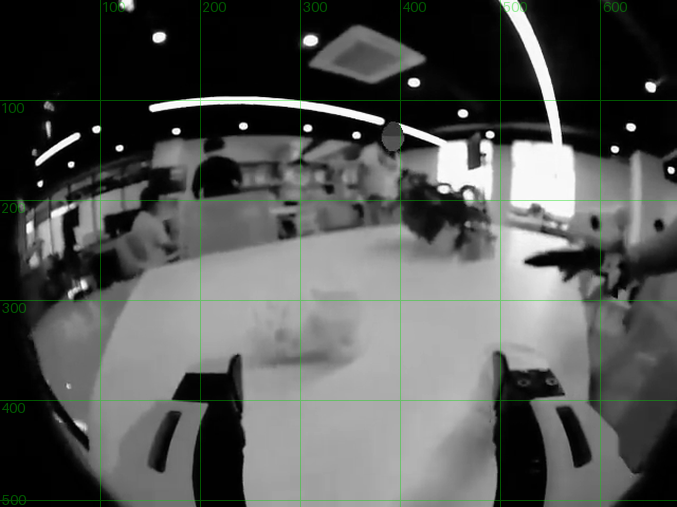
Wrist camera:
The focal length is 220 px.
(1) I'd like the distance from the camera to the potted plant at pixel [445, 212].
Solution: The camera is 0.734 m from the potted plant at pixel [445, 212].
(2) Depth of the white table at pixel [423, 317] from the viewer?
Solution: Somewhere near 0.413 m.
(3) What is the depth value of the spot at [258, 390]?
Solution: 0.232 m from the camera.
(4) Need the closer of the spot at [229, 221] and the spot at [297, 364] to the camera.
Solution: It's the spot at [297, 364].
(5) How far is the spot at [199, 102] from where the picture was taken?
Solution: Roughly 1.991 m.
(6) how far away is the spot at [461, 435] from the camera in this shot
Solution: Maybe 0.168 m.
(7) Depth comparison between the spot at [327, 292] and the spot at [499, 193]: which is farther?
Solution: The spot at [499, 193] lies farther out.
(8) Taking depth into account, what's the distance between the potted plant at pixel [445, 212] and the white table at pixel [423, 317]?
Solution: Around 0.457 m.
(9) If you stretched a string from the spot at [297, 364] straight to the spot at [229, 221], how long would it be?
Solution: approx 0.886 m
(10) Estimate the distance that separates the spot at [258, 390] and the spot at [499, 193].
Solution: It's about 5.757 m.
